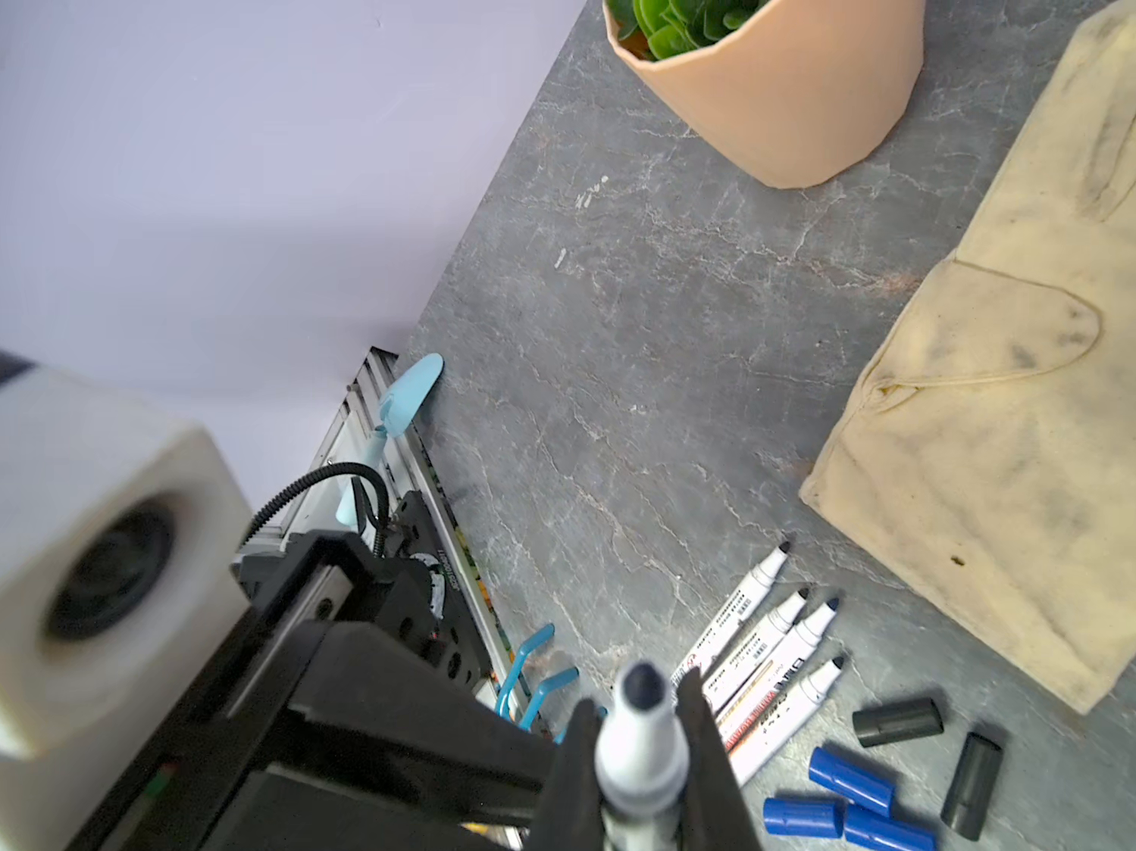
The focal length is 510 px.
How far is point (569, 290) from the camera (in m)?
0.418
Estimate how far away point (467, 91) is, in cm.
50.3
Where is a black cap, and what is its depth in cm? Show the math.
Location: (897, 721)
Edge pixels: (854, 730), (939, 714)
Span in pixels = √((939 − 854)² + (730 − 714)²) = 86 px
Physical span ≈ 3.5 cm
Depth = focal length × physical span ÷ span in pixels = 510 × 3.5 ÷ 86 = 20.8 cm
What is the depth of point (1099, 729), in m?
0.188
